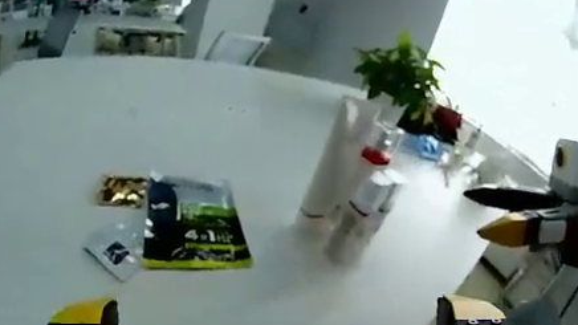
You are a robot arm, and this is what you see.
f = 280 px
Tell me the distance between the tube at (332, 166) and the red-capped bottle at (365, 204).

My estimate is 57 mm.

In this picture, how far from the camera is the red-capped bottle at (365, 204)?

It's 291 mm away.

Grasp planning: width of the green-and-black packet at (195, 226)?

115 mm

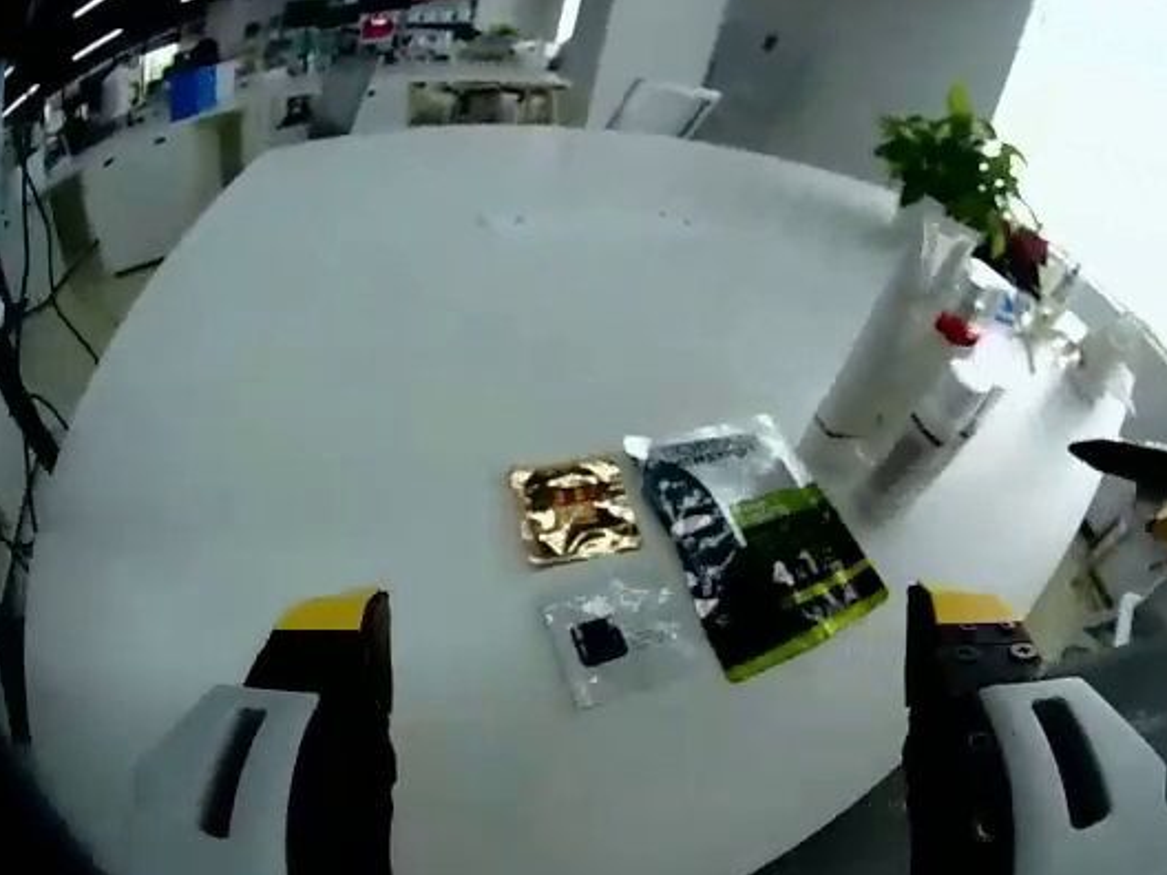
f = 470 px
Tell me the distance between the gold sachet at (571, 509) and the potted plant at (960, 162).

My estimate is 966 mm.

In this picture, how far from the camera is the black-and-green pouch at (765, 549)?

It's 250 mm away.

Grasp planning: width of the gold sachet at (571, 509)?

62 mm

